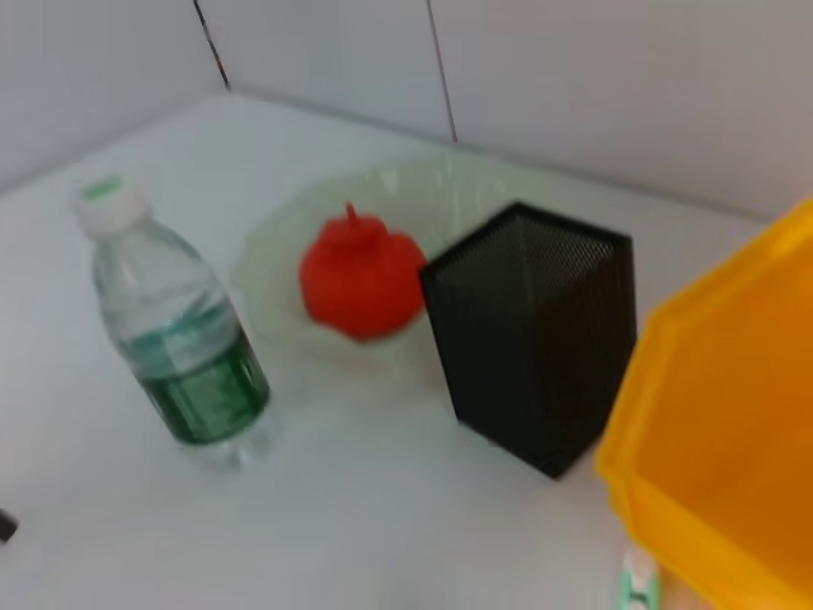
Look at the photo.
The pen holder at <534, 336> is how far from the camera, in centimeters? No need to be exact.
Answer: About 32 centimeters from the camera.
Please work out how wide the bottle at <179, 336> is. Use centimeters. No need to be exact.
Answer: I'd say 6 centimeters.
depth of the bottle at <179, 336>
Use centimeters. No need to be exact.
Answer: Estimated at 38 centimeters.
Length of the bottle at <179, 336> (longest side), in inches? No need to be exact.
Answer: Best guess, 6 inches.
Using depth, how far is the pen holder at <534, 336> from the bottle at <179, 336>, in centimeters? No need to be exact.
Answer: About 18 centimeters.
